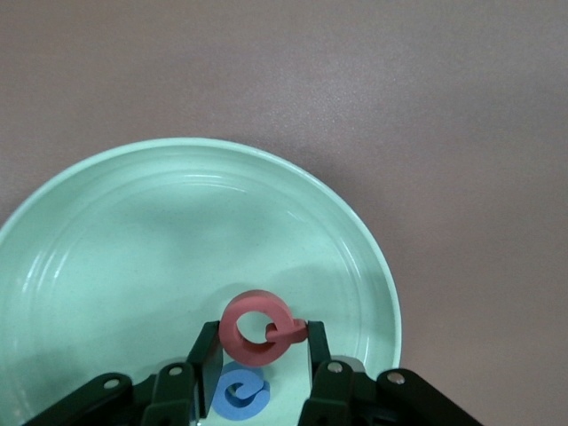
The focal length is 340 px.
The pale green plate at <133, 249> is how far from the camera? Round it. The pale green plate at <133, 249> sits about 17 cm away.
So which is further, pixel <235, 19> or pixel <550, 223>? It's pixel <550, 223>.
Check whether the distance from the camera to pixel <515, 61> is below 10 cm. no
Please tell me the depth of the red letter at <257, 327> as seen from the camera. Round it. It's roughly 18 cm from the lens.
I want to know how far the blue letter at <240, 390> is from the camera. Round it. The camera is 18 cm from the blue letter at <240, 390>.
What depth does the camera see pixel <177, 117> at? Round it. It's roughly 17 cm from the lens.
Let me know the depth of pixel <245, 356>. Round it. 15 cm or so.
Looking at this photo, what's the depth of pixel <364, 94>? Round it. That's 17 cm.
